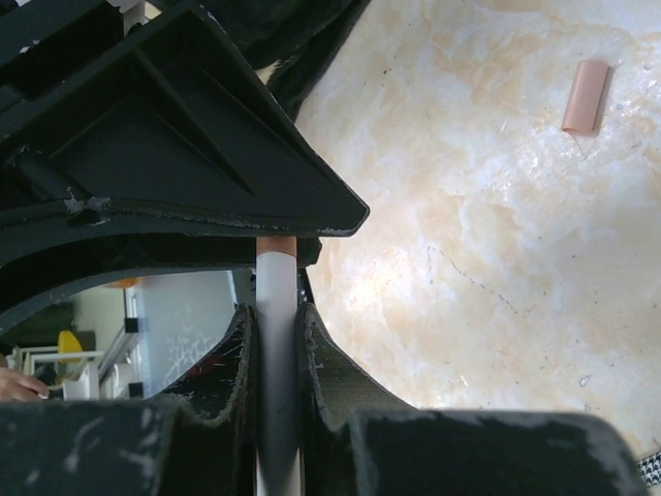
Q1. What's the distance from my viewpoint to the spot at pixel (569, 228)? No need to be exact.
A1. 0.22 m

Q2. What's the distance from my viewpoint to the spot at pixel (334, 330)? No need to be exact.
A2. 0.35 m

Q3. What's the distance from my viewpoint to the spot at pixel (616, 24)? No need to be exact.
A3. 0.21 m

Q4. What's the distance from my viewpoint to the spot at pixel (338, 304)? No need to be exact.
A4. 0.35 m

